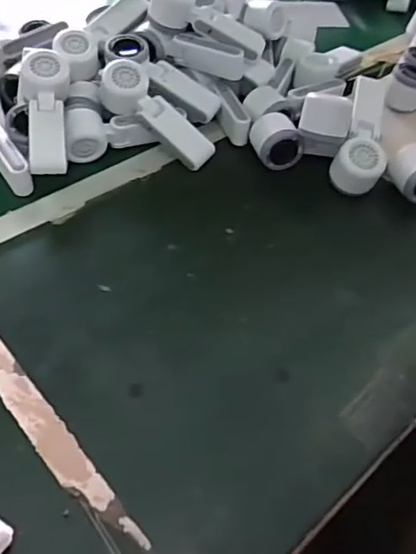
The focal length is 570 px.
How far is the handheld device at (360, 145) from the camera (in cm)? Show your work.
Edges: (384, 79), (349, 195)
True size: about 15.2 cm
Apparent size = sqrt((384 - 349)^2 + (195 - 79)^2) = 121 px
Distance from the camera = focal length * true size / apparent size = 570 * 15.2 / 121 = 71.6 cm
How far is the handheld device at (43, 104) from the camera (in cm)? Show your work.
Edges: (43, 48), (43, 175)
True size: about 15.2 cm
Apparent size = 175 - 48 = 127 px
Distance from the camera = focal length * true size / apparent size = 570 * 15.2 / 127 = 68.2 cm
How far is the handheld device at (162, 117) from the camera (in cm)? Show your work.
Edges: (105, 66), (198, 169)
True size: about 17.8 cm
Apparent size = sqrt((198 - 105)^2 + (169 - 66)^2) = 139 px
Distance from the camera = focal length * true size / apparent size = 570 * 17.8 / 139 = 73.0 cm
